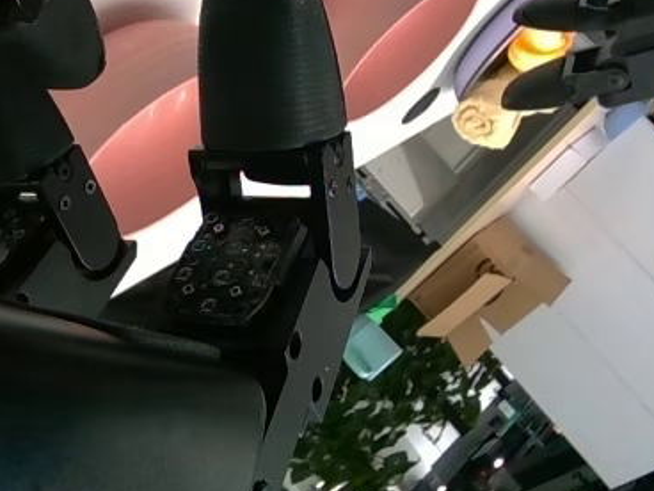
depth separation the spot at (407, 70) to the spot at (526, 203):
5.6 feet.
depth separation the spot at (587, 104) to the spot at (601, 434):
2.3 feet.
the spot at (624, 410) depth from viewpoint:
7.6 feet.
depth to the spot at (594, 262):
7.1 feet.
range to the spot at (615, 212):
6.8 feet.
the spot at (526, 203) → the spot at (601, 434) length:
2.7 feet.
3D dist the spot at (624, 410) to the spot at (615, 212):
2.2 feet.
